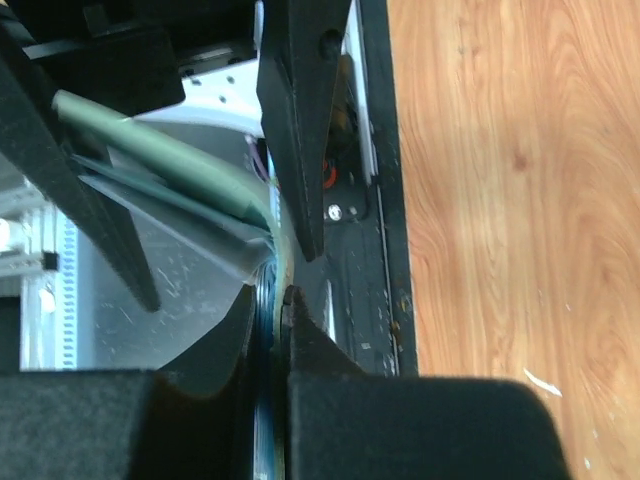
**Question:** How do the spot at pixel 34,87 and the spot at pixel 481,90 compare, which is closer to the camera? Tell me briefly.
**Answer:** That's the spot at pixel 34,87.

**Question:** How do the spot at pixel 66,48 and the spot at pixel 232,88 compare, which is closer to the camera? Tell me briefly.
**Answer:** That's the spot at pixel 66,48.

**Question:** How do the spot at pixel 581,346 and the spot at pixel 324,121 compare, which is closer to the camera? Tell me briefly.
**Answer:** That's the spot at pixel 324,121.

**Question:** Depth to the spot at pixel 623,61, please. Tell me briefly.
**Answer:** Approximately 16.2 in.

**Question:** How far is the spot at pixel 623,61 from the spot at pixel 66,48? Tell me briefly.
**Answer:** Roughly 18.6 in in a straight line.

**Question:** Please compute the straight-line distance between the spot at pixel 581,346 and the spot at pixel 324,121. Tell me briefly.
**Answer:** About 14.7 in apart.

